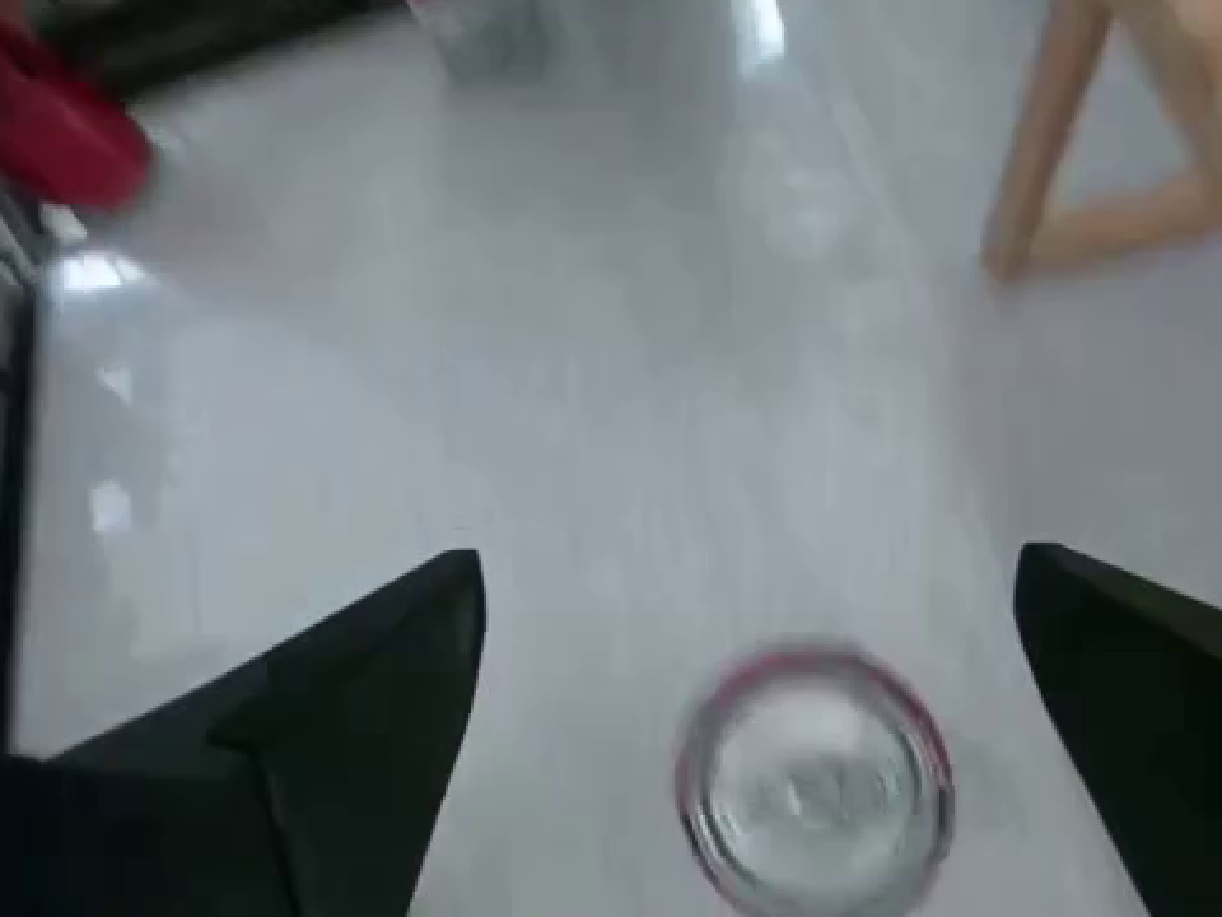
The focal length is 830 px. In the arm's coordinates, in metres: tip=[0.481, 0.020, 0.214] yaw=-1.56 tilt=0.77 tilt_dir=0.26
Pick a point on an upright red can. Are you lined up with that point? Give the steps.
Upright red can: pixel (815, 775)
Going straight down, the gripper lands at: (839, 725)
Offset right in the picture: about -0.009 m
Offset up in the picture: about -0.017 m
Picture right, in the arm's axes = (cos(yaw), sin(yaw)) = (cos(-1.56), sin(-1.56)) = (0.011, -1.000)
Picture up, in the arm's axes = (-sin(yaw), cos(yaw)) = (1.000, 0.011)
Move = offset right * picture right + offset up * picture up = -0.009 * (0.011, -1.000) + (-0.017) * (1.000, 0.011) = (-0.017, 0.009) m
New position = tip + move = (0.481, 0.020) + (-0.017, 0.009) = (0.464, 0.029) m
Length of the move = sqrt((-0.017)^2 + 0.009^2) = 0.019 m
Lined up (within 0.02 m)? 0.019 < 0.02, so yes
